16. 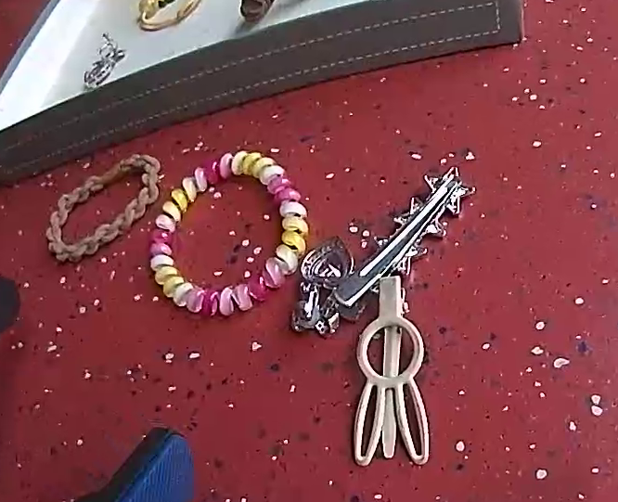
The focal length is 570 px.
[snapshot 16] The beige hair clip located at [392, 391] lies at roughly 15.6 centimetres from the camera.
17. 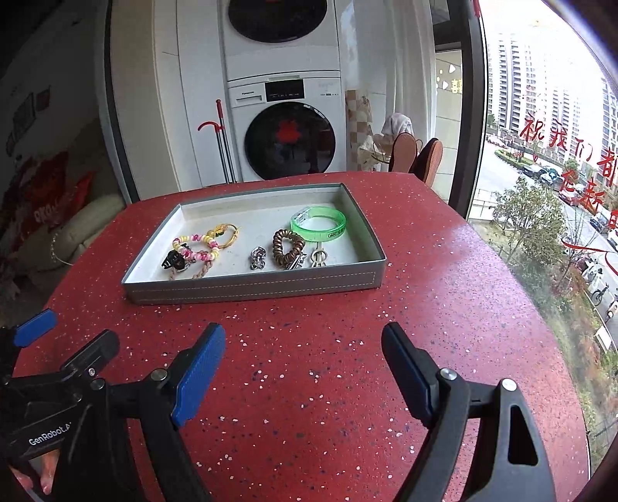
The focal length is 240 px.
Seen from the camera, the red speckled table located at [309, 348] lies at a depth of 18.9 centimetres.
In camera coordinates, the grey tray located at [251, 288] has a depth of 22.2 centimetres.
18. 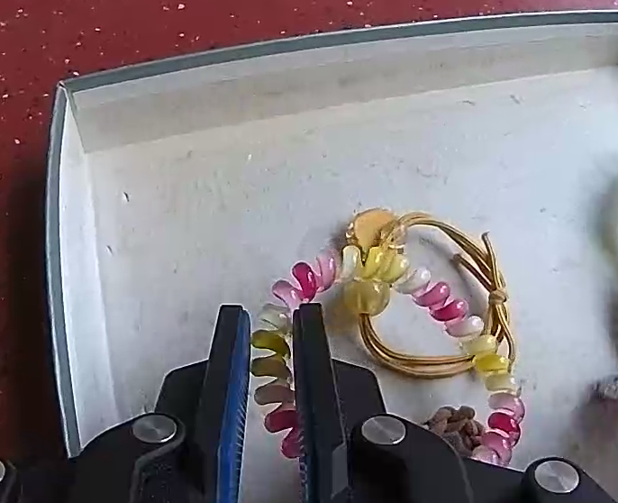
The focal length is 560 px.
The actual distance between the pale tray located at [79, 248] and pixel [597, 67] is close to 24.2 centimetres.
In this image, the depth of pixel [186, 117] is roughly 19.1 centimetres.
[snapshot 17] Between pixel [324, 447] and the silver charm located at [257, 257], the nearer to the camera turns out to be pixel [324, 447].
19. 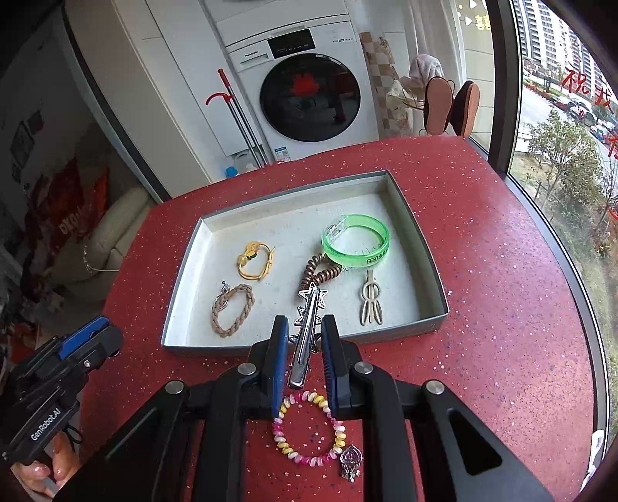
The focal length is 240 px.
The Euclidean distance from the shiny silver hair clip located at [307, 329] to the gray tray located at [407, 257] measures 16.5 centimetres.
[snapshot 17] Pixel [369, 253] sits 25.8 centimetres from the camera.
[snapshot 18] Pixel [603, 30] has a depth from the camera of 22.1 centimetres.
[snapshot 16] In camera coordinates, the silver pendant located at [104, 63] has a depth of 31.8 centimetres.
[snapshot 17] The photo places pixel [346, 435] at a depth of 12.9 centimetres.
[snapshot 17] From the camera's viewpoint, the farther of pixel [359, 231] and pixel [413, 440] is pixel [359, 231].
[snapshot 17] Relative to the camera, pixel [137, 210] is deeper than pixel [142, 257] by 21.6 centimetres.
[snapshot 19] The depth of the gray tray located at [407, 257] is 23.8 centimetres.
